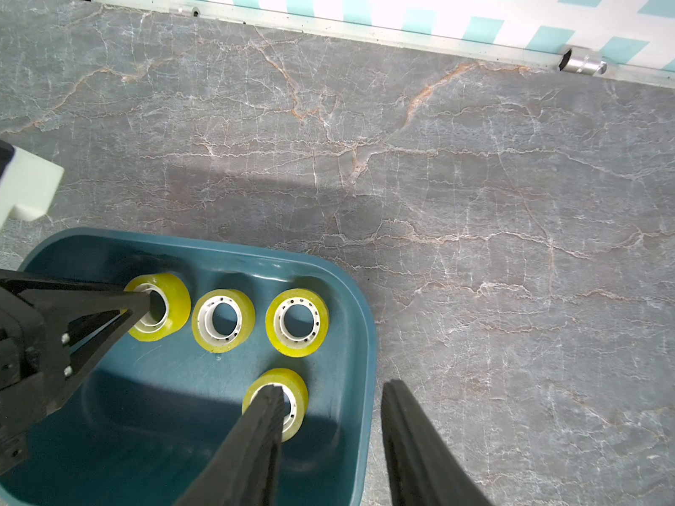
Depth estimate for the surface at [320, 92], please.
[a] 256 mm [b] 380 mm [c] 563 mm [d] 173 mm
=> [a]
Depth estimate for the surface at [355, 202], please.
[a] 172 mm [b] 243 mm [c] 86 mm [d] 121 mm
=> [b]
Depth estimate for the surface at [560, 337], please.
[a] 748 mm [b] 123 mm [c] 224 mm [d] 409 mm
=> [c]
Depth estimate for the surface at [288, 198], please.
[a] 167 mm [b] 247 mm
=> [b]
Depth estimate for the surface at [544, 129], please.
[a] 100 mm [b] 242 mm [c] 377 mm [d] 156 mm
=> [b]
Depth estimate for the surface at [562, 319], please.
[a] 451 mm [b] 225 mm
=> [b]
